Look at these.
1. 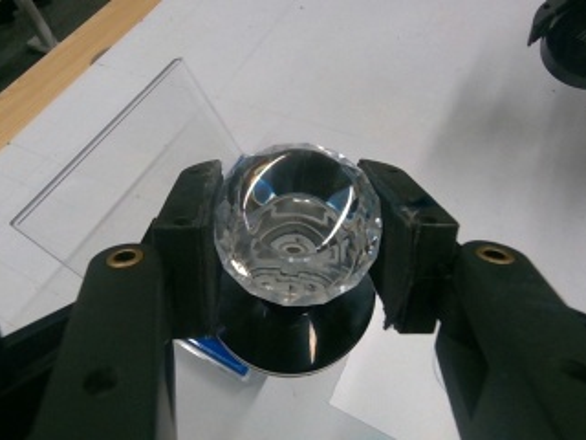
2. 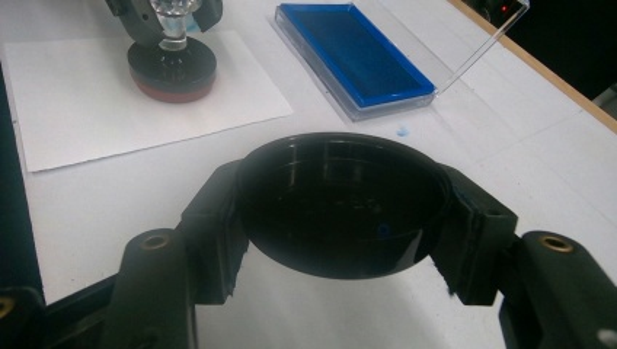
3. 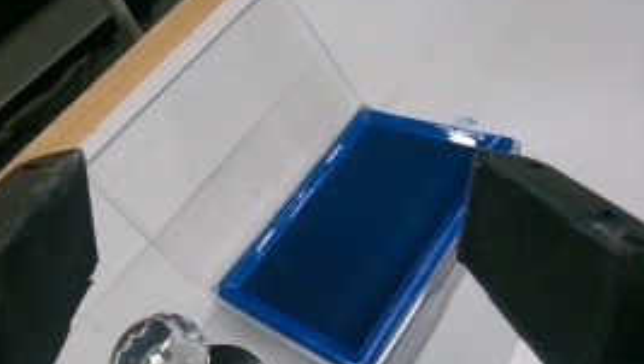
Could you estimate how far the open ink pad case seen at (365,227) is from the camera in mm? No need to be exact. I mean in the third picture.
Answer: 246 millimeters.
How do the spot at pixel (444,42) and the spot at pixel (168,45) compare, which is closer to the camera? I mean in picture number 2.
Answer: The spot at pixel (168,45).
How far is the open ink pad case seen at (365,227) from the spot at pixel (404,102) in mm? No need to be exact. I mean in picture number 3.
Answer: 105 millimeters.
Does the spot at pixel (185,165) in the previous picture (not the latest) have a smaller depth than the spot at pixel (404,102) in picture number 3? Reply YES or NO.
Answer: YES.
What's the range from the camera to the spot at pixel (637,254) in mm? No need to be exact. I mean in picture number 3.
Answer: 75 millimeters.
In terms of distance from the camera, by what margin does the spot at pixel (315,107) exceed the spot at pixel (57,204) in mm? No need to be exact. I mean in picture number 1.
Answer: 145 millimeters.
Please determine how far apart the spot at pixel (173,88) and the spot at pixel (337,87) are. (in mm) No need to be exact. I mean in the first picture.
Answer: 164 millimeters.
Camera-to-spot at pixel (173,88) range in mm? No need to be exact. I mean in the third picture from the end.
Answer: 243 millimeters.
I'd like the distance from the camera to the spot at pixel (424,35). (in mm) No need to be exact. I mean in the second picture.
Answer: 359 millimeters.
